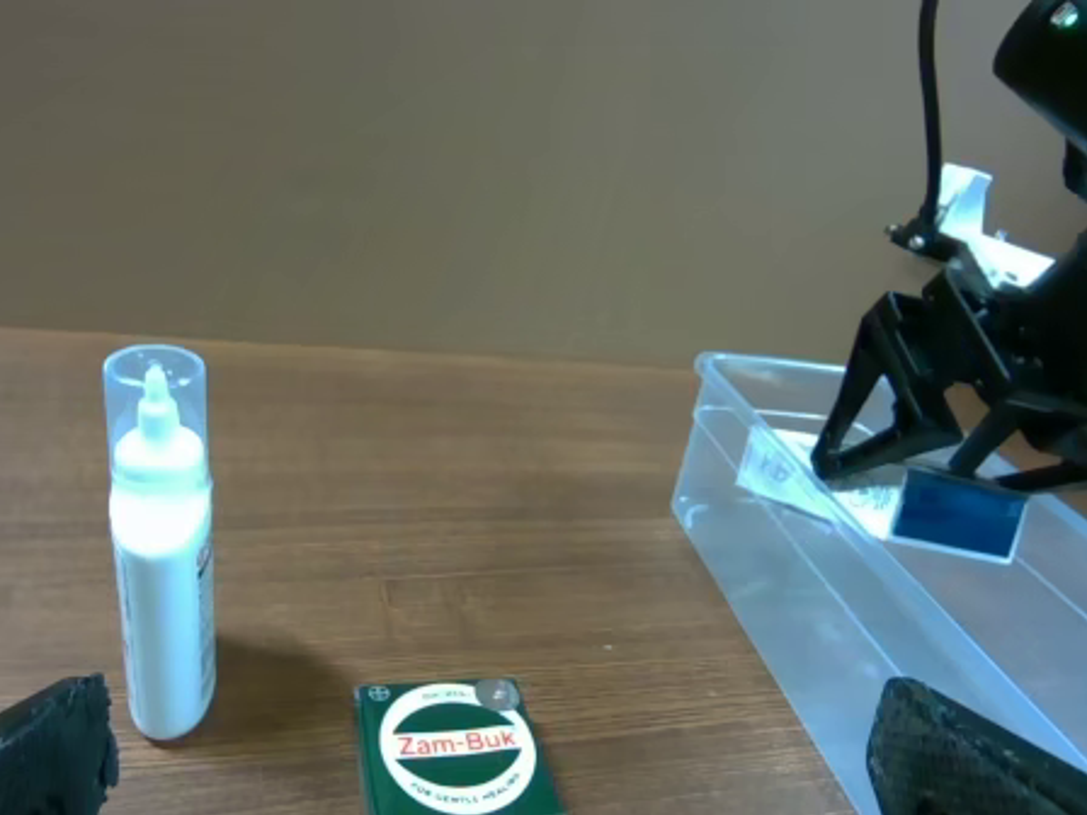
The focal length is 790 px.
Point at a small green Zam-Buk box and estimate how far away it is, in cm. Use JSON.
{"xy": [464, 811], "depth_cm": 25.6}
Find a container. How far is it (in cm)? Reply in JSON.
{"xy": [1059, 639], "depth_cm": 35.7}
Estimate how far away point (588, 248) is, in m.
0.62
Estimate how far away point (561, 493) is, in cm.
48.4
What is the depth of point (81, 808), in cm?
8.9
